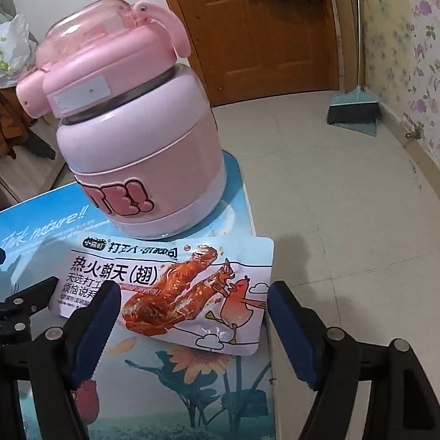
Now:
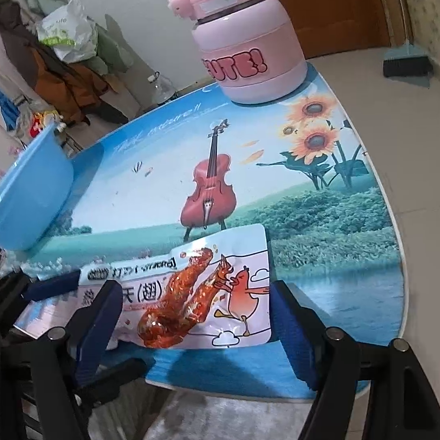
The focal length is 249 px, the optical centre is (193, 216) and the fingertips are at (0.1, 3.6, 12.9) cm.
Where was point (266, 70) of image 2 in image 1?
[152, 209]
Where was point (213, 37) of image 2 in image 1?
[74, 155]
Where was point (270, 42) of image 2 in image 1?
[163, 164]
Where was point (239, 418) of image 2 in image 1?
out of view
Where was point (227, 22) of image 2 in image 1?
[93, 132]
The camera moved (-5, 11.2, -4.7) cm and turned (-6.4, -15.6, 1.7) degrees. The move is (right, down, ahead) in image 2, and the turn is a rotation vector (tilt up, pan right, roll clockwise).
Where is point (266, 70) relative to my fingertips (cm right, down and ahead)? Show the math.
Same point in image 1: (152, 209)
Lens distortion: too large to triangulate
Depth ≈ 19.0 cm
Right of the camera ≈ 6.6 cm
Down from the camera ≈ -13.1 cm
Offset = (right, down, depth) - fingertips = (6.6, -13.1, 19.0) - (0.1, 3.6, 12.9) = (6.5, -16.7, 6.1) cm
If I closed now, would that point be between the fingertips? no
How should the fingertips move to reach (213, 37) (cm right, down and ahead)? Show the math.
Same point in image 1: (74, 155)
Lens distortion: too large to triangulate
Depth ≈ 17.9 cm
Right of the camera ≈ 1.8 cm
Down from the camera ≈ -15.8 cm
Offset = (right, down, depth) - fingertips = (1.8, -15.8, 17.9) - (0.1, 3.6, 12.9) = (1.7, -19.4, 5.0) cm
If I closed now, would that point be between the fingertips? no
